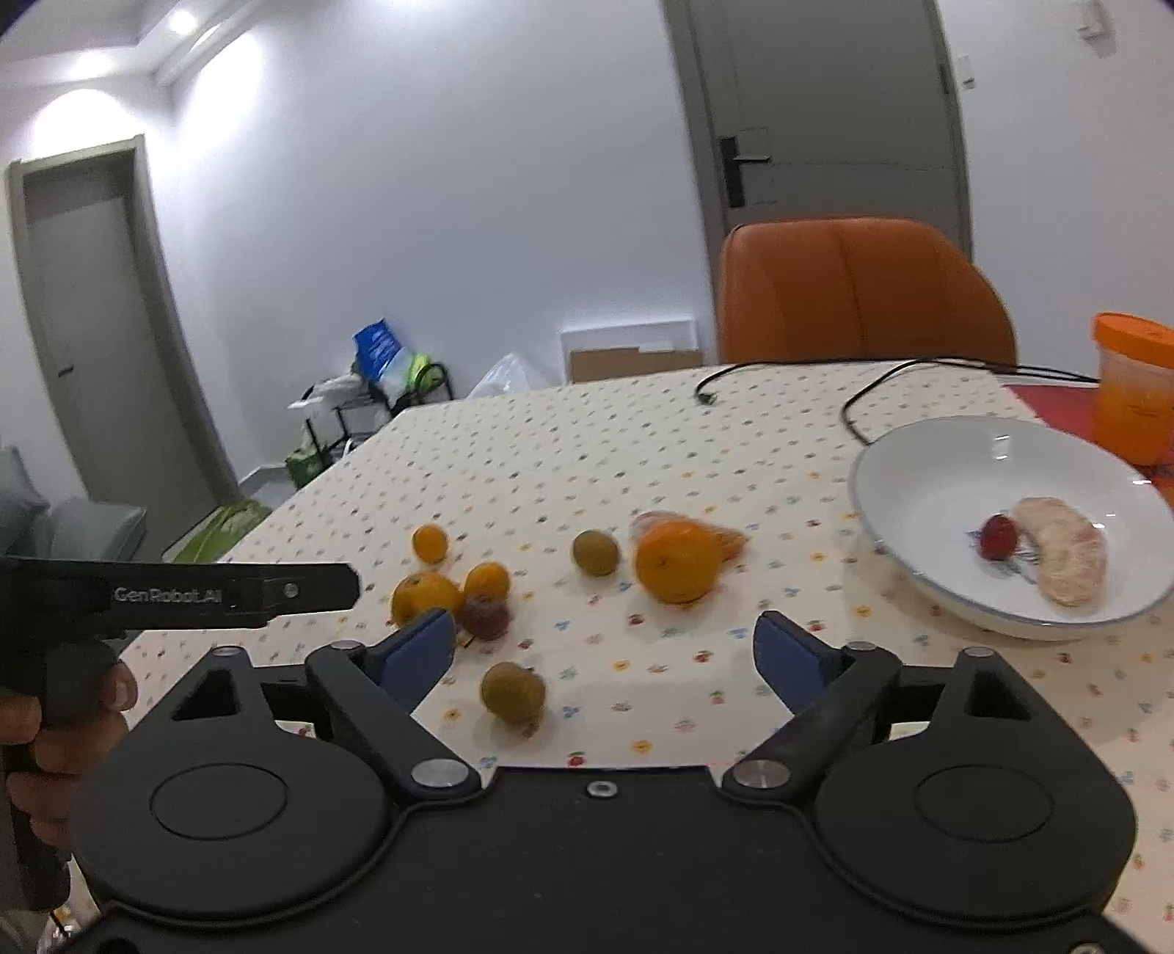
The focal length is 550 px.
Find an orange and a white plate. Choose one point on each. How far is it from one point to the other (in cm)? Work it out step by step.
Orange: pixel (679, 555), depth: about 25.9 cm
White plate: pixel (931, 481), depth: about 29.9 cm
Gap in the image plane: about 17.2 cm
Depth gap = 29.9 - 25.9 = 4.0 cm
Straight-line distance = sqrt(gap in the image plane^2 + depth gap^2) = sqrt(17.2^2 + 4.0^2) = 17.7 cm
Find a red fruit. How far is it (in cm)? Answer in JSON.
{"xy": [1000, 534], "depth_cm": 23.3}
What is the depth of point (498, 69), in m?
1.407
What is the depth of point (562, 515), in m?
0.371
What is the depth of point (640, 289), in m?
1.701
